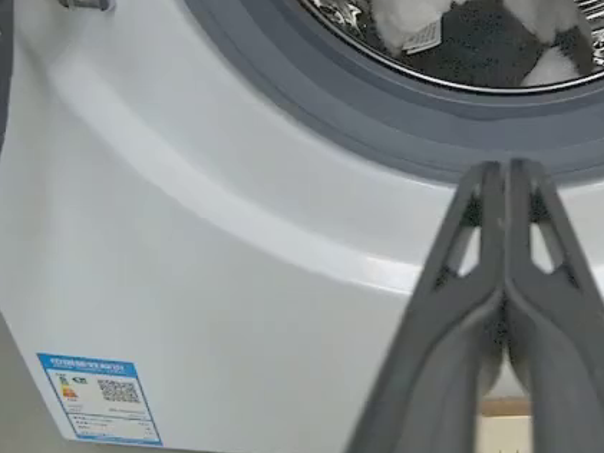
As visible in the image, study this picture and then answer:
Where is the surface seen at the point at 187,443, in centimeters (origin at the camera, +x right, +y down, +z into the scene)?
(-8.7, 17.2, 62.6)

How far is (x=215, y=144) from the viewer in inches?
17.54

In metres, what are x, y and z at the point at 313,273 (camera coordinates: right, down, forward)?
(0.008, 0.028, 0.464)

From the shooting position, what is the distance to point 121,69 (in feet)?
1.41

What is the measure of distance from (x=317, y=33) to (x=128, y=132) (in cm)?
12.6

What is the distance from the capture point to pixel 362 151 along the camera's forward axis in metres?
0.42

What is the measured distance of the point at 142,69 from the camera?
42.6cm

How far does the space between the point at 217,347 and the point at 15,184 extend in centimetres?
16.2

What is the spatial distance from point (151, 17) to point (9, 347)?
460 millimetres

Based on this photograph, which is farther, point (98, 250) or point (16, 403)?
point (16, 403)

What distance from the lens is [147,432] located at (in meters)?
0.63

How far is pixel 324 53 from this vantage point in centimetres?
45.1

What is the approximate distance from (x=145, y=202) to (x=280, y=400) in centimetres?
18.8

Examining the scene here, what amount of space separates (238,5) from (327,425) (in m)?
0.33

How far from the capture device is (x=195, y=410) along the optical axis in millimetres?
593

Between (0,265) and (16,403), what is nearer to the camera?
(0,265)

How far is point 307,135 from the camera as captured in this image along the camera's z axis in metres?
0.42

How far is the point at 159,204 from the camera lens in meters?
0.46

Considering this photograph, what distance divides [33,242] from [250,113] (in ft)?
0.57

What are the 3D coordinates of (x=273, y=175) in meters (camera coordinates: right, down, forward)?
(-0.016, -0.032, 0.448)
